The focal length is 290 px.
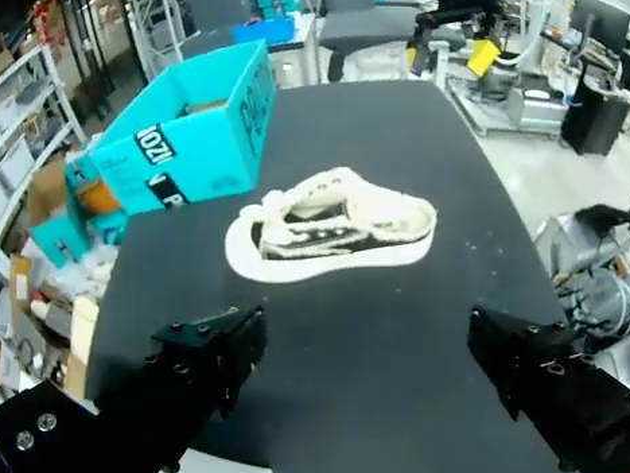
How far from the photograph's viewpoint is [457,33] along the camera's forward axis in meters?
1.018

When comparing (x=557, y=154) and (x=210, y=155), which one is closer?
(x=210, y=155)

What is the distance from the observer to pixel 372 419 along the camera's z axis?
241 mm

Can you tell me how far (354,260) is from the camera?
34.7cm

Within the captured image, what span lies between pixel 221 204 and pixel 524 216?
140.6 cm

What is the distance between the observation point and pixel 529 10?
1.017 meters

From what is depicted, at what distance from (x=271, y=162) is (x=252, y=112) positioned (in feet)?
0.321

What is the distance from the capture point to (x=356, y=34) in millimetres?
1047

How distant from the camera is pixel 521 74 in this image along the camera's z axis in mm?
1307

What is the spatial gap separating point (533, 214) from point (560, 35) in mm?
1665

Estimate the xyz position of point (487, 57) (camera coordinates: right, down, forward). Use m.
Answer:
(0.167, -0.180, 0.204)

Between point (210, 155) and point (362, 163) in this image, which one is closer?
point (210, 155)

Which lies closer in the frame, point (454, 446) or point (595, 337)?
point (454, 446)

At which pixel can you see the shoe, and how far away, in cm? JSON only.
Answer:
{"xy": [333, 235], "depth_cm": 28.7}

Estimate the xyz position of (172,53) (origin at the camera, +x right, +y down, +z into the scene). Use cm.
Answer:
(-195.1, -222.0, 275.7)

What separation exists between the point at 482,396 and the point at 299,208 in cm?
29.8

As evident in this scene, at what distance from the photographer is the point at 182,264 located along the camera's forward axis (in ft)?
1.300

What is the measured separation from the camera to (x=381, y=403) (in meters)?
0.249
